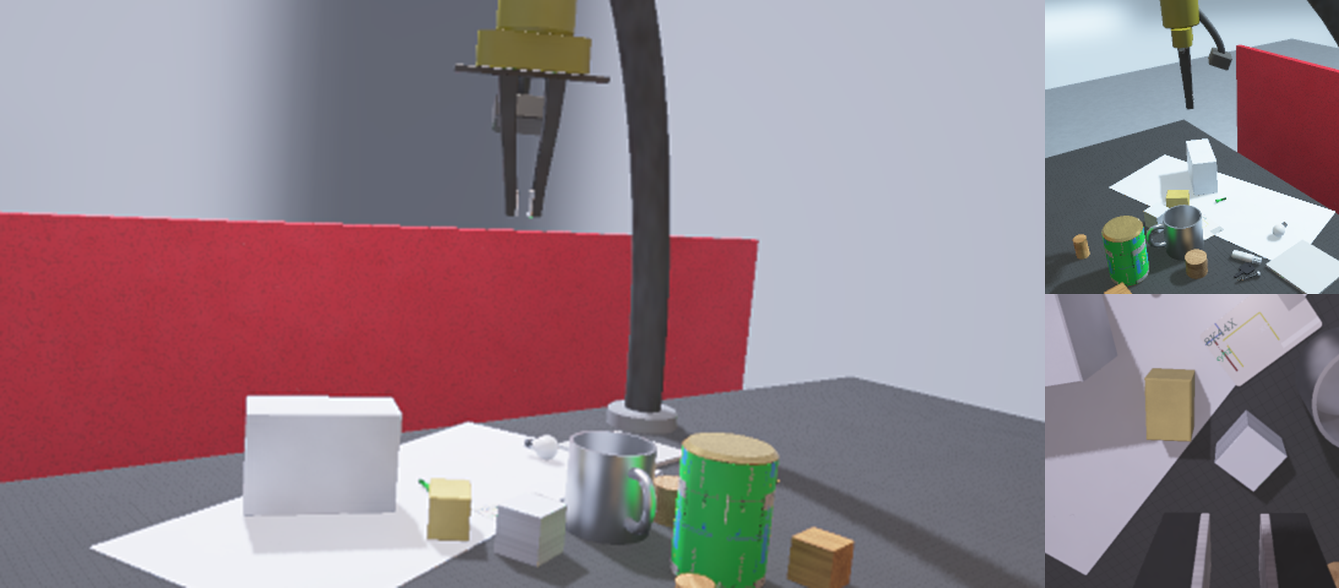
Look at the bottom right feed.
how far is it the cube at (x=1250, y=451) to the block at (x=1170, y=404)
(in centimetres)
About 7.3cm.
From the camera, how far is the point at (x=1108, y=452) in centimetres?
About 38.8cm.
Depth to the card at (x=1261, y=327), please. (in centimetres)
About 33.3cm.
